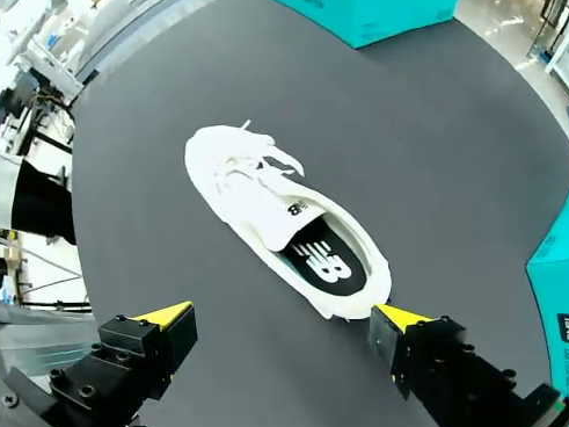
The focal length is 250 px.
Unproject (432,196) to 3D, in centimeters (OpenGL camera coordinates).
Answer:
(18.1, 2.1, -25.7)

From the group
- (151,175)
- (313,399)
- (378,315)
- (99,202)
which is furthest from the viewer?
(99,202)

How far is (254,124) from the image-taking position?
1.090ft

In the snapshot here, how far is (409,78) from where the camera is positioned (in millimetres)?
299

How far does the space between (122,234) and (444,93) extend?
22.44 inches

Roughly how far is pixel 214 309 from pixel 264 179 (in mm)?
179

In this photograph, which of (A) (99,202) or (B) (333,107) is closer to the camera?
(B) (333,107)

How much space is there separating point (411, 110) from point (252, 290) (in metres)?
0.322

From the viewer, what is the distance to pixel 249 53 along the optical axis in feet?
1.233

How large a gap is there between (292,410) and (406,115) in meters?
0.416

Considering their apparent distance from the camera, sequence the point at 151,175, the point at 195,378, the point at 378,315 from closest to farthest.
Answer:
1. the point at 378,315
2. the point at 195,378
3. the point at 151,175

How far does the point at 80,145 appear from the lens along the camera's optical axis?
1.508 feet

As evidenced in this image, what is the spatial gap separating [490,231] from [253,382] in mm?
358

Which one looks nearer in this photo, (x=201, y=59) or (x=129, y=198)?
(x=129, y=198)

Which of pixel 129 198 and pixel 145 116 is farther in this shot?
pixel 145 116

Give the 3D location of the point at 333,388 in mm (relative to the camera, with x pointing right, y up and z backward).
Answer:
(58, -206, -230)

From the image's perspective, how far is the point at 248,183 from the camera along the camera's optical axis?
0.732ft

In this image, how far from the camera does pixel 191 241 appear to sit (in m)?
0.312

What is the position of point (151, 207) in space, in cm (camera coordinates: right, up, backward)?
(-20.9, 1.1, -34.2)

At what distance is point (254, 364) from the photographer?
25.6 cm

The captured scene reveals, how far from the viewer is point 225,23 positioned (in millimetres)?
426

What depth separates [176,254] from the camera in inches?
12.32

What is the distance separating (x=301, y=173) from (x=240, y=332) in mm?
210
